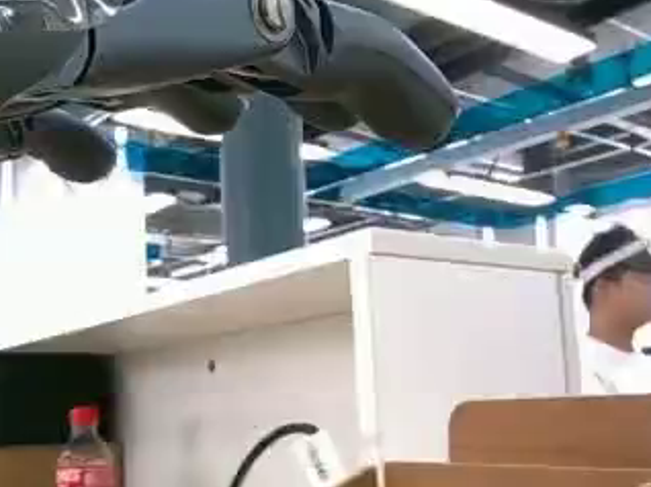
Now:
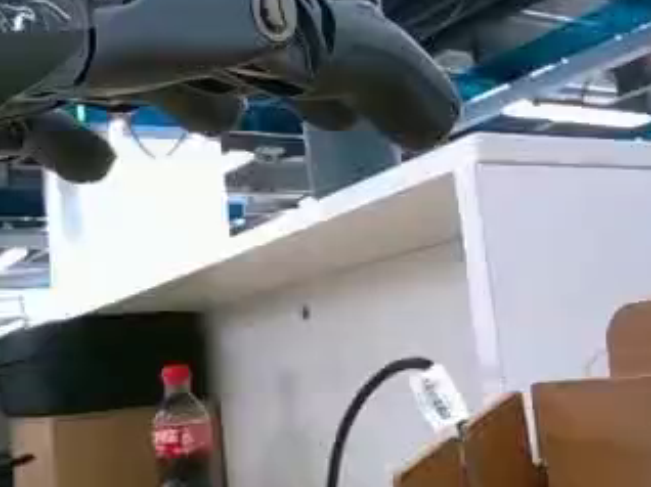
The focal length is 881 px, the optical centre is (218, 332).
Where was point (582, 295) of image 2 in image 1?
[453, 376]
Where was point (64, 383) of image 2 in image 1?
out of view
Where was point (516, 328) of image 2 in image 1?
[395, 401]
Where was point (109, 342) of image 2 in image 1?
[21, 379]
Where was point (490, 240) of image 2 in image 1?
[377, 323]
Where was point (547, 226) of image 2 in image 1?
[428, 313]
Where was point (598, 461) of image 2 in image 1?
out of view
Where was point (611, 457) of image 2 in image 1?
out of view
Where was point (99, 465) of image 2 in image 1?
out of view
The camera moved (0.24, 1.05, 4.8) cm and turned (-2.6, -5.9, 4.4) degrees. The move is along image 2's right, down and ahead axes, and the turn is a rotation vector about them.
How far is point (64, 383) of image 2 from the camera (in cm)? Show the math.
Match in image 1: out of view, so can't triangulate
Depth: about 99.6 cm
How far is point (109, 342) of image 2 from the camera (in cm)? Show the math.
Match in image 1: (21, 379)
Lens distortion: small
With the camera's turn undone = (21, 379) rotated by (2.6, 5.9, -4.4) degrees = (117, 350)
Disparity in x = 117 - 109 = 8 px, too small to triangulate
Depth: about 101.9 cm
